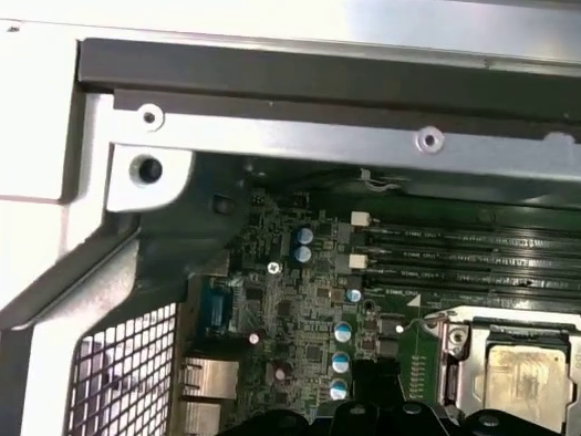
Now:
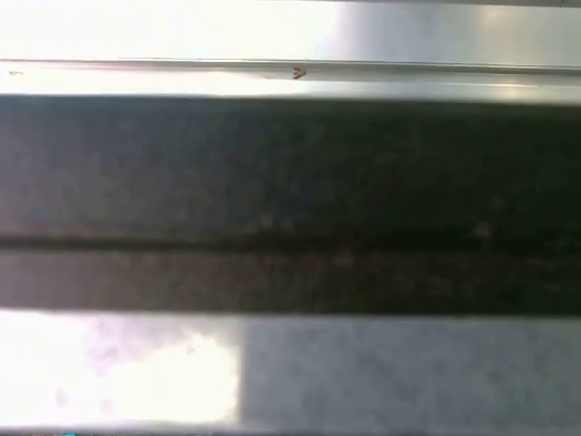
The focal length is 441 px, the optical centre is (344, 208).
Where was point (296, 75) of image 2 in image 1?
[489, 66]
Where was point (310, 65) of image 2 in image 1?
[499, 58]
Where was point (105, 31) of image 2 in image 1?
[340, 19]
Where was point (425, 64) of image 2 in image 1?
out of view
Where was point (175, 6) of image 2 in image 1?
[396, 2]
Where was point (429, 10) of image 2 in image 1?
out of view
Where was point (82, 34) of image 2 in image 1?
[321, 21]
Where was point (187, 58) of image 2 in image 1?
[406, 46]
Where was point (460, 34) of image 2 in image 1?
out of view
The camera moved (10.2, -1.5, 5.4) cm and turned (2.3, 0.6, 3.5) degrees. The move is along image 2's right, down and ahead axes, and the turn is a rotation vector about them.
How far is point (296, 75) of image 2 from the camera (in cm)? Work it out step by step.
In image 1: (489, 66)
Lens distortion: small
Corrected for the turn = (489, 66) rotated by (-2.3, -0.6, -3.5) degrees = (474, 77)
Parallax in x = 474 − 296 = 178 px
Pixels from centre = 474 − 344 = 130 px
Depth = (focal length × move right − pixels from centre × move ahead) ÷ parallax = (441 × 10.2 − 130 × 5.4) ÷ 178 = (4498.2 − 702) ÷ 178 = 3796.2 ÷ 178 = 21.3 cm
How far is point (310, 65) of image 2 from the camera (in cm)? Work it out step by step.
In image 1: (499, 58)
Lens distortion: small
Corrected for the turn = (499, 58) rotated by (-2.3, -0.6, -3.5) degrees = (483, 69)
Parallax in x = 483 − 310 = 173 px
Pixels from centre = 483 − 344 = 139 px
Depth = (focal length × move right − pixels from centre × move ahead) ÷ parallax = (441 × 10.2 − 139 × 5.4) ÷ 173 = (4498.2 − 750.6) ÷ 173 = 3747.6 ÷ 173 = 21.7 cm
